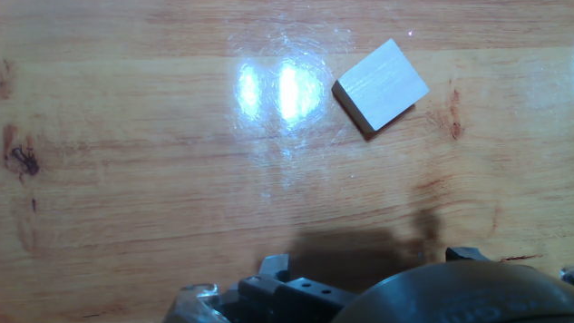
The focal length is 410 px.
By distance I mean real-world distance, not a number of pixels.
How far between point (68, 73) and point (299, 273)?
316mm

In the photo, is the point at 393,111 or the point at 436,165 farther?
the point at 436,165

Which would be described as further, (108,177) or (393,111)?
(108,177)

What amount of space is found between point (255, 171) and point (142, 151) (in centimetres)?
11.8

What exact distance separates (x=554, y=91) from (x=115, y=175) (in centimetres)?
46.2

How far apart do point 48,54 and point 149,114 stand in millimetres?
120

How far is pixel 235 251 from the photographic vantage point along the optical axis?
429 millimetres

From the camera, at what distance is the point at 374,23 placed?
423 mm

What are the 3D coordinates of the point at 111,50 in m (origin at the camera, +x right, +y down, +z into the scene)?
(-0.180, -0.114, 0.428)

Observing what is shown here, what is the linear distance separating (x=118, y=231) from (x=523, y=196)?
1.383ft

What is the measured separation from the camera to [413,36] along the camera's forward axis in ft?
1.386

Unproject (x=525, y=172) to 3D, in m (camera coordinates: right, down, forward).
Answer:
(0.246, 0.012, 0.422)

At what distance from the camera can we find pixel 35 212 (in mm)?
433

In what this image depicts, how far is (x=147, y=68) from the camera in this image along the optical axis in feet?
1.404

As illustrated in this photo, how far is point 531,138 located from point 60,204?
492 mm

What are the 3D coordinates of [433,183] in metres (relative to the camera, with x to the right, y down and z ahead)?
(0.152, 0.023, 0.424)

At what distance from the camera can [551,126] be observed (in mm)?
421

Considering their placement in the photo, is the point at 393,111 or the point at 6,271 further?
the point at 6,271

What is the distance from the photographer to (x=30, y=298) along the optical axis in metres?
0.434

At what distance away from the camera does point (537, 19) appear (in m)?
0.420

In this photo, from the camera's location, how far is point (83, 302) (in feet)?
1.422
